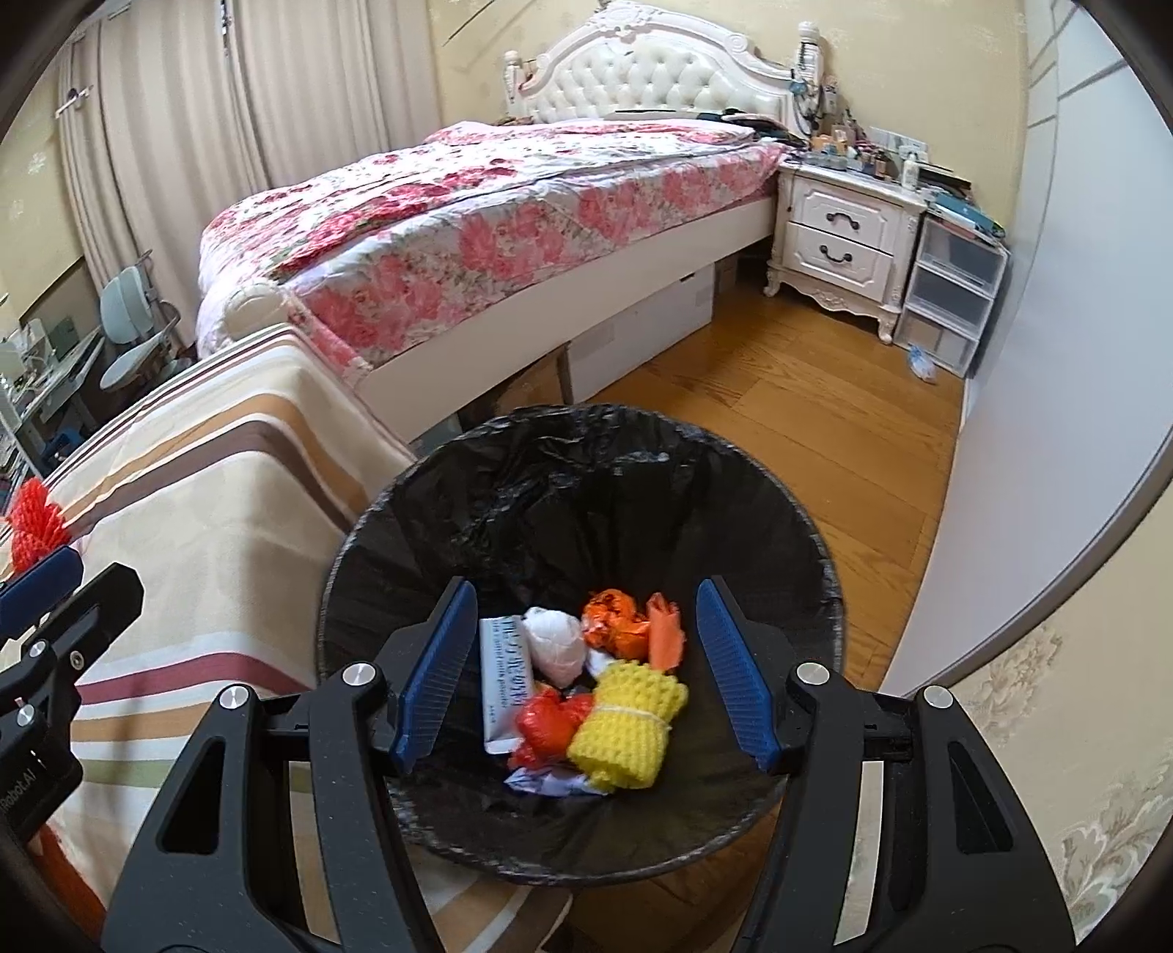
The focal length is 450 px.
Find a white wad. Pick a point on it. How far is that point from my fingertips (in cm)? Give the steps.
Where the fingertips would meet: at (592, 598), depth ≈ 12.9 cm
White wad: at (554, 642), depth ≈ 27.5 cm
Ahead = object depth - fingertip depth = 27.5 - 12.9 = 14.6 cm
Right of the fingertips ≈ -2.3 cm
Down from the fingertips ≈ 7.2 cm
Distance = √(ahead² + right² + down²) = √(14.6² + (-2.3)² + 7.2²) = 16.4 cm
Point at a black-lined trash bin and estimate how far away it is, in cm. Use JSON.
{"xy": [514, 470], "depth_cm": 28.7}
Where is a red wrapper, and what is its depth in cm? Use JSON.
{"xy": [547, 723], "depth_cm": 22.5}
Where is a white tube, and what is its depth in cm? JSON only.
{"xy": [503, 675], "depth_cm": 25.4}
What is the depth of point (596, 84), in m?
1.650
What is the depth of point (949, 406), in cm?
106.1
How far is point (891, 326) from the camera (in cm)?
125.0
